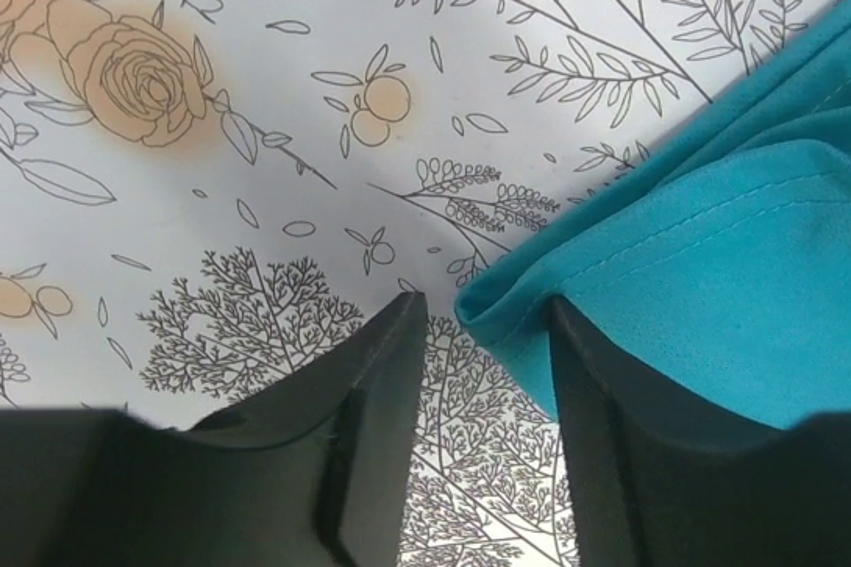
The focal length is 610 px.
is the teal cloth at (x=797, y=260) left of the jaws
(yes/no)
no

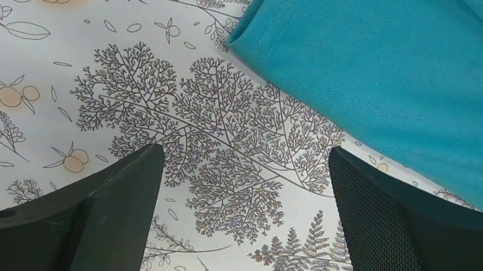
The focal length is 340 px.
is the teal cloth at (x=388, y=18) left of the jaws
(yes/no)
no

